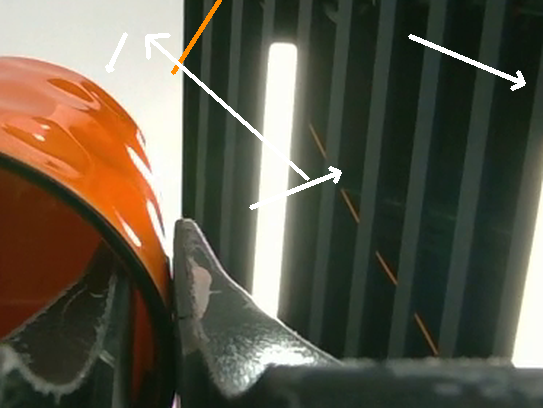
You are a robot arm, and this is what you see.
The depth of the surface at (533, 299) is 174 centimetres.
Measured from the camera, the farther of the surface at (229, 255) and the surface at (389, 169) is the surface at (229, 255).
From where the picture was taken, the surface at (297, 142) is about 214 centimetres away.
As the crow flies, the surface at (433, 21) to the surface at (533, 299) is 76 centimetres.
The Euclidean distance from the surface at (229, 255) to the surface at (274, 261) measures 29 centimetres.
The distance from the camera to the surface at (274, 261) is 233 centimetres.
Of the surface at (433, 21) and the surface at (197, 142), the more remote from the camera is the surface at (197, 142).
